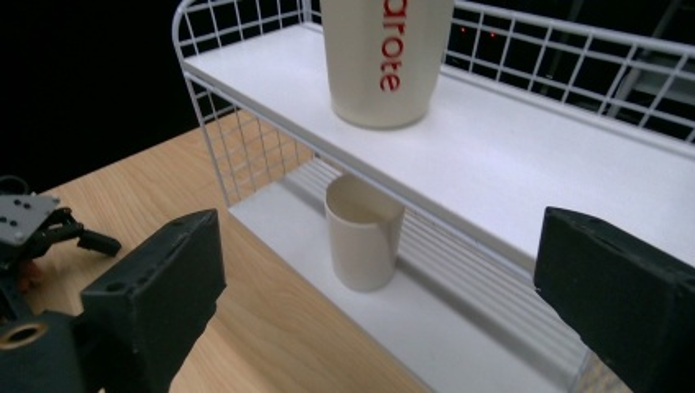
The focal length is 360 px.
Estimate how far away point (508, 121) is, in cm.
23.9
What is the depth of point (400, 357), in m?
0.308
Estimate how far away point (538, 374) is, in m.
0.297
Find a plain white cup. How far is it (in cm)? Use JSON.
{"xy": [366, 213], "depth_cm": 31.8}
